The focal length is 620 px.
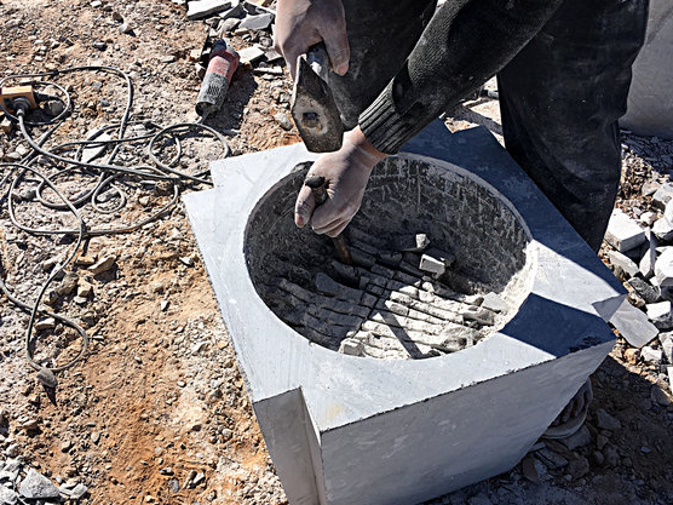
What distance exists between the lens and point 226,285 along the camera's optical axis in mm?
2098

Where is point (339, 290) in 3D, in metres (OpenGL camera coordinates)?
(0.01, -0.16, -2.65)

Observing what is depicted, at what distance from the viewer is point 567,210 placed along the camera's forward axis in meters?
2.50

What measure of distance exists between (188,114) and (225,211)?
91.3 inches

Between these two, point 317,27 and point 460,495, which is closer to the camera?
point 317,27

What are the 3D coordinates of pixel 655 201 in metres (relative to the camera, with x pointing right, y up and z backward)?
(1.87, 0.30, -3.69)

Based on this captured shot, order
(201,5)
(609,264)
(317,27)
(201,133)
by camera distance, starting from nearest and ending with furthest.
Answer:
(317,27) → (609,264) → (201,133) → (201,5)

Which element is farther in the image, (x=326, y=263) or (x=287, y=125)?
(x=287, y=125)

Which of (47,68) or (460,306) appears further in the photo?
(47,68)

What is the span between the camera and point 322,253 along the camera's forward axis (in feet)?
9.10

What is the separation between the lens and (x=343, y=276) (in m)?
2.72

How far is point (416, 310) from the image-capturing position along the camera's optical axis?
8.51 ft

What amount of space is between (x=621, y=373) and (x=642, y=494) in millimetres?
587

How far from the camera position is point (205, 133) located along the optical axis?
13.9ft

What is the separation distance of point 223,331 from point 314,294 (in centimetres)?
80

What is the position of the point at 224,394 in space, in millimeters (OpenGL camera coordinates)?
(-536, -676, -2953)

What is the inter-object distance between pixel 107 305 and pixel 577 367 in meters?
2.39

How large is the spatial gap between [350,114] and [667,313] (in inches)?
72.9

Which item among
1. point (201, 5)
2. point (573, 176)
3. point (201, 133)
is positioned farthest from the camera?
point (201, 5)

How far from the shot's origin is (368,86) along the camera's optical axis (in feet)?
9.31

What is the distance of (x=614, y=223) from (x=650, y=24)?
125 centimetres

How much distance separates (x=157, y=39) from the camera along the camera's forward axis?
193 inches

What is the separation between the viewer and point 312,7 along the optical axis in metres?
2.00
